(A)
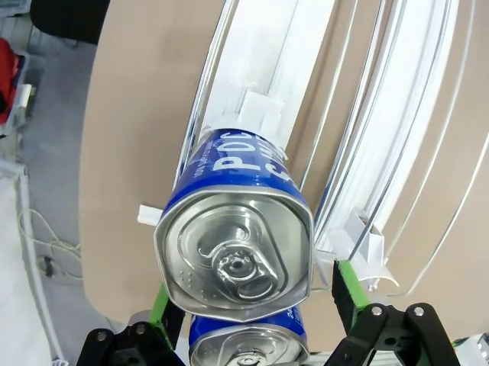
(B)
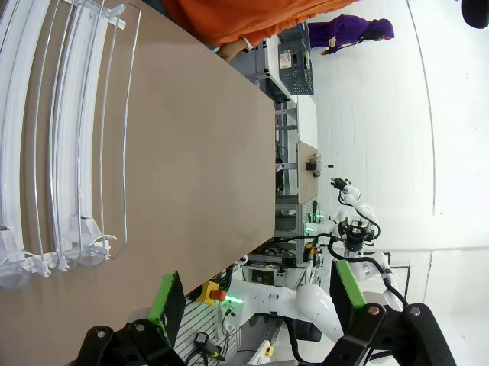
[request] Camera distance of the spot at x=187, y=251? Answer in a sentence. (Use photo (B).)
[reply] Looking through the camera, the spot at x=187, y=251 is about 595 mm away.
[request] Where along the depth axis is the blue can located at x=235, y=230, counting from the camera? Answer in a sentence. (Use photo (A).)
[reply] The camera's distance to the blue can located at x=235, y=230 comes out to 76 mm.
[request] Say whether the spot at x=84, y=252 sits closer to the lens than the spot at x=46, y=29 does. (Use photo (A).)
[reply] yep
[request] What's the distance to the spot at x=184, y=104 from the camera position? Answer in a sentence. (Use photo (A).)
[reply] The spot at x=184, y=104 is at a depth of 193 mm.
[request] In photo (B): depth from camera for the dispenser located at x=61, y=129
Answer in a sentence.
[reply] The range from the camera to the dispenser located at x=61, y=129 is 295 mm.
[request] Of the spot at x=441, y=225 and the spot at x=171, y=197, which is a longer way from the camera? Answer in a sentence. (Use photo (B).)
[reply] For the spot at x=441, y=225 versus the spot at x=171, y=197, the deeper object is the spot at x=441, y=225.
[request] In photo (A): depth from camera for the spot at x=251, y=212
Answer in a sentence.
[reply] The spot at x=251, y=212 sits 75 mm from the camera.
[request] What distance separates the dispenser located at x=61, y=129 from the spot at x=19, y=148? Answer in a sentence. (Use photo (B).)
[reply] From the dispenser located at x=61, y=129 to the spot at x=19, y=148 it is 69 mm.
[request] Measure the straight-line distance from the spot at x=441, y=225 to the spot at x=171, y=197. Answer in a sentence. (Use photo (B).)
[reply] As the crow flies, the spot at x=441, y=225 to the spot at x=171, y=197 is 4340 mm.
